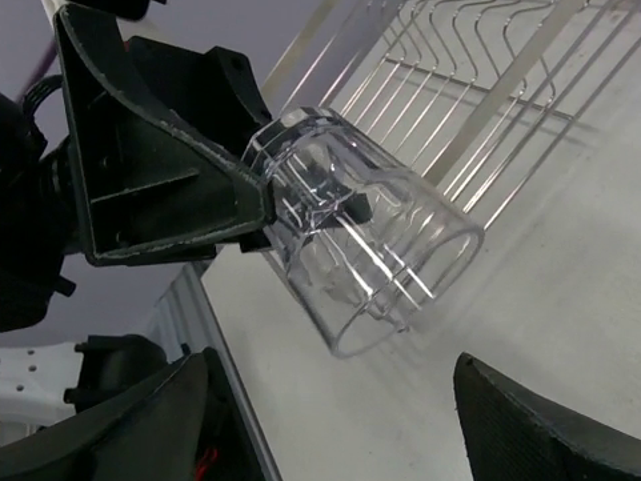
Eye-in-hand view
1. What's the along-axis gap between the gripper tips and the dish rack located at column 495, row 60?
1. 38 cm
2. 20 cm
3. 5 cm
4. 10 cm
1
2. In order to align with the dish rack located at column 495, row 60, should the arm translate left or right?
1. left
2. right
2
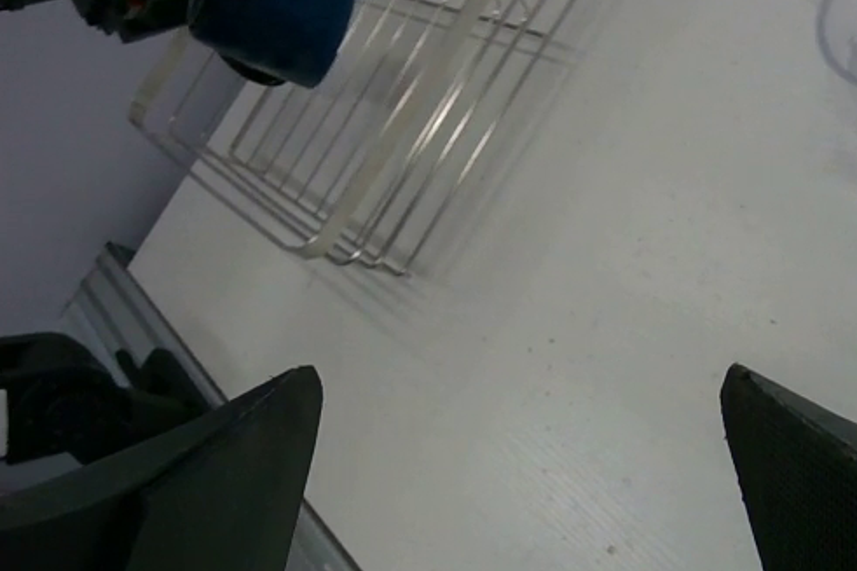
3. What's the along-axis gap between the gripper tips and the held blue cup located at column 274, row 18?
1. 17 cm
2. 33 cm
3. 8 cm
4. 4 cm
2
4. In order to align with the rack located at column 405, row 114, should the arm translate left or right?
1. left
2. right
1
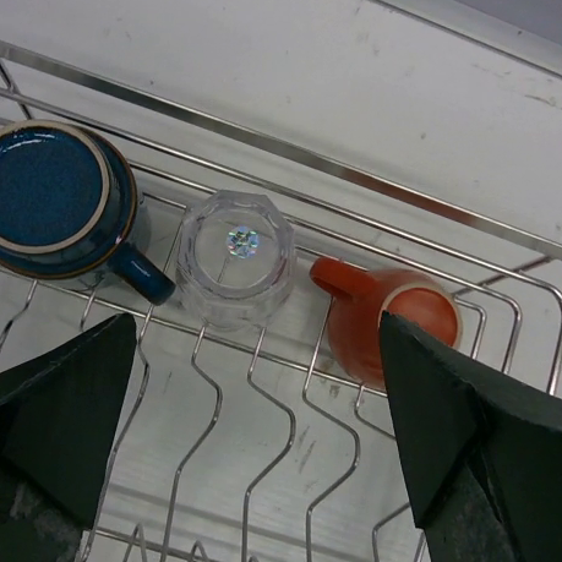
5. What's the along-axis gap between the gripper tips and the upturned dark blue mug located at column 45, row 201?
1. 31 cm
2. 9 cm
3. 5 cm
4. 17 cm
3
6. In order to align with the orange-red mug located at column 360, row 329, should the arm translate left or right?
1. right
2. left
1
